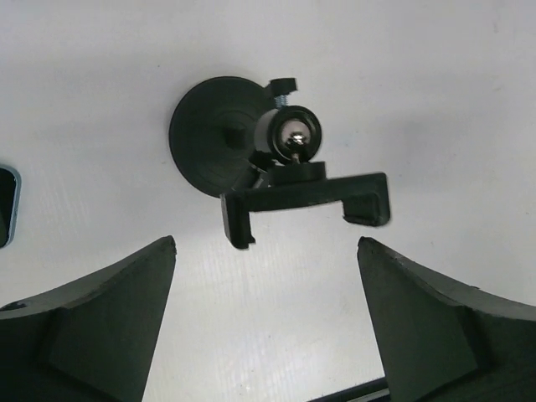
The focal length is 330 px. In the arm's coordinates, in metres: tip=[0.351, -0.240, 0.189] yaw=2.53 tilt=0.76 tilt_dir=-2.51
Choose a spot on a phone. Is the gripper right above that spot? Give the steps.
Phone: pixel (10, 177)
Where the gripper would land: (216, 194)
Error right in the picture ≈ -0.165 m
Error up in the picture ≈ 0.020 m
Picture right, in the arm's axes = (cos(yaw), sin(yaw)) = (cos(2.53), sin(2.53)) = (-0.819, 0.574)
Picture up, in the arm's axes = (-sin(yaw), cos(yaw)) = (-0.574, -0.819)
Move = error right * picture right + error up * picture up = -0.165 * (-0.819, 0.574) + 0.020 * (-0.574, -0.819) = (0.124, -0.111) m
New position = tip + move = (0.351, -0.240) + (0.124, -0.111) = (0.475, -0.351) m
Length of the move = sqrt(0.124^2 + (-0.111)^2) = 0.166 m
Lined up (within 0.02 m)? 0.166 >= 0.02, so no
